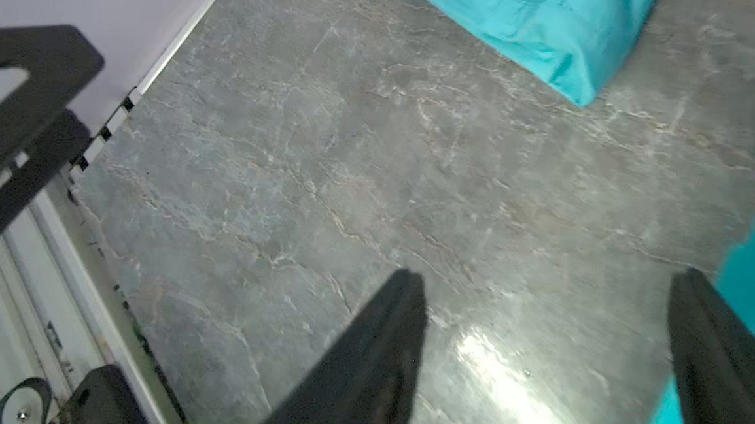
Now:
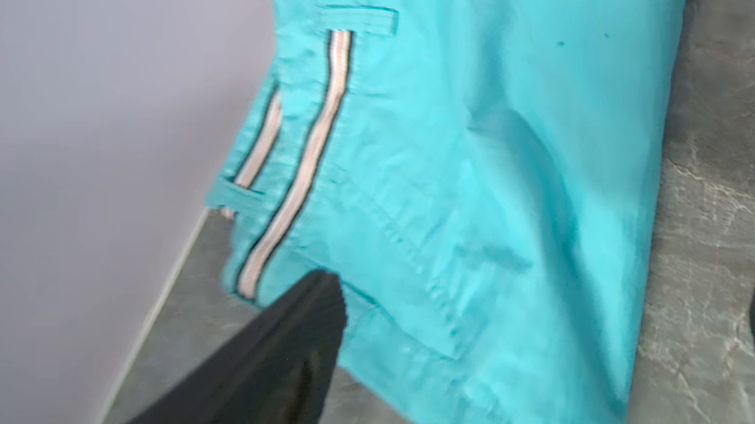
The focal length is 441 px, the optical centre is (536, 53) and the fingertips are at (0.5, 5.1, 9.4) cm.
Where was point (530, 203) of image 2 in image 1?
out of view
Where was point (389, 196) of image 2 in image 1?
out of view
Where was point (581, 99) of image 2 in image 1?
out of view
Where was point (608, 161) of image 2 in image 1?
out of view
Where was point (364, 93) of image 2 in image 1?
out of view
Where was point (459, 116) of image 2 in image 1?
out of view
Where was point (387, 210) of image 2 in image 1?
out of view
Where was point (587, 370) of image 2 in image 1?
[620, 3]
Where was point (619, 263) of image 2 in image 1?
out of view
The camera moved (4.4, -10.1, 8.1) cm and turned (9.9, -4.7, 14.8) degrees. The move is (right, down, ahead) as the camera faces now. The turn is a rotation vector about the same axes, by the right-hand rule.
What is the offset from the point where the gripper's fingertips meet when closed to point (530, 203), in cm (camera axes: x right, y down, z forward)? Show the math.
Same point in image 1: out of view, so can't triangulate
Depth ~ 17.4 cm
Right of the camera ~ -0.2 cm
Down from the camera ~ 5.5 cm
From the fingertips = (right, down, depth) - fingertips = (-0.2, 5.5, 17.4) - (0.5, 5.1, 9.4) = (-0.7, 0.4, 8.0) cm
Between the fingers? no
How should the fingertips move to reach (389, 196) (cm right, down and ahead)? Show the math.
Same point in image 1: out of view, so can't triangulate
Depth ~ 21.2 cm
Right of the camera ~ -7.1 cm
Down from the camera ~ 6.4 cm
From the fingertips = (right, down, depth) - fingertips = (-7.1, 6.4, 21.2) - (0.5, 5.1, 9.4) = (-7.6, 1.3, 11.8) cm
Between the fingers? no
